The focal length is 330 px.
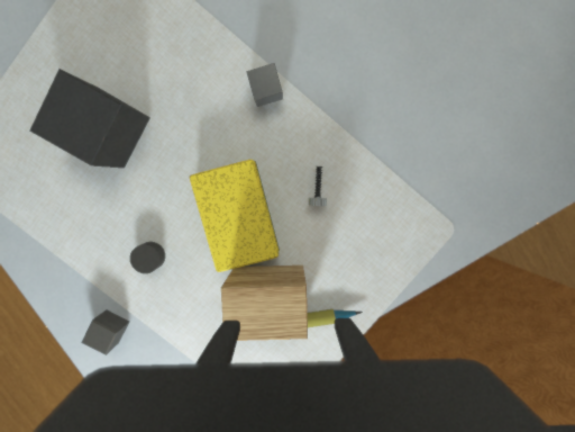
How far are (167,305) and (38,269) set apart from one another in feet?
0.481

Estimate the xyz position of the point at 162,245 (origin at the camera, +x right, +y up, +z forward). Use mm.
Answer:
(-136, -32, 354)

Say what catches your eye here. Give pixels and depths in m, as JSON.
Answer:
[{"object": "bolt", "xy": [318, 190], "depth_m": 0.334}, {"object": "cap", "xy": [147, 257], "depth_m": 0.338}, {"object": "sponge", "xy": [235, 215], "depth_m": 0.322}, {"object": "cube", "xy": [265, 84], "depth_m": 0.308}, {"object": "block", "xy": [266, 302], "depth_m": 0.288}]

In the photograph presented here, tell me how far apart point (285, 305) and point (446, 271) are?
0.189 m

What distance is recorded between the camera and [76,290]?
1.184 ft

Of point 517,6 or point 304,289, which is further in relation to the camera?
point 517,6

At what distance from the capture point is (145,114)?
33.9 centimetres

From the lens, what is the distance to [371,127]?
34.0 centimetres

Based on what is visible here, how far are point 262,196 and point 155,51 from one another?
0.185 meters

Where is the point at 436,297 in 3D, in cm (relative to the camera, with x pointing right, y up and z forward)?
(43.0, -23.5, 94.1)

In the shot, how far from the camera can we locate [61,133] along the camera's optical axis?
0.926ft

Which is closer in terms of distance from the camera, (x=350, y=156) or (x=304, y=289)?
(x=304, y=289)

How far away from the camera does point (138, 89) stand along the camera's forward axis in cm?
33.6

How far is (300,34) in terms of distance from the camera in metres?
0.330

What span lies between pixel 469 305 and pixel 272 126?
754 millimetres

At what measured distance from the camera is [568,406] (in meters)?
0.491

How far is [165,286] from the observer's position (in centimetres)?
35.9
